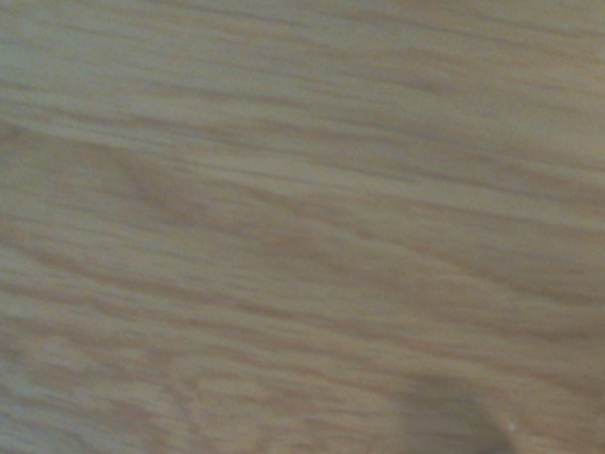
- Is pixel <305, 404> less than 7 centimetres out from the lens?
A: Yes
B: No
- B
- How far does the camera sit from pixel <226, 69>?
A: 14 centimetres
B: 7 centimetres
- A
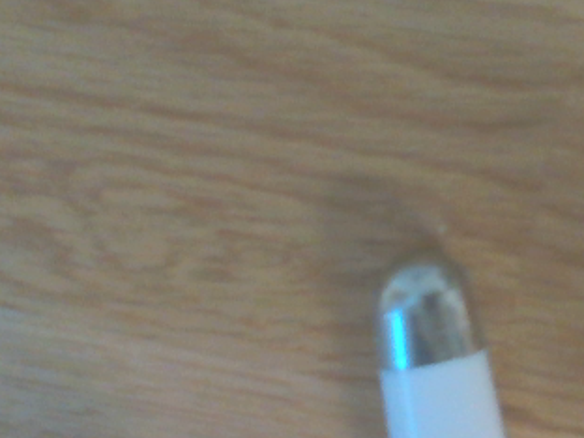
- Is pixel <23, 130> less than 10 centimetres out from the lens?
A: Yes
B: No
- B
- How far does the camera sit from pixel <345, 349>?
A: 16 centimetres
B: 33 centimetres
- A
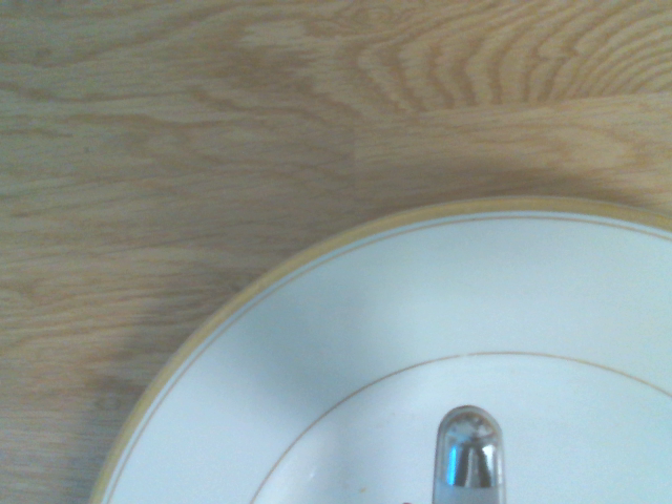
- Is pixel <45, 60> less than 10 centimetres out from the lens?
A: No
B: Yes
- A
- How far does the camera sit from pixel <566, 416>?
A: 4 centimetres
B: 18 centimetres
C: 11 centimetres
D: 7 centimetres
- B
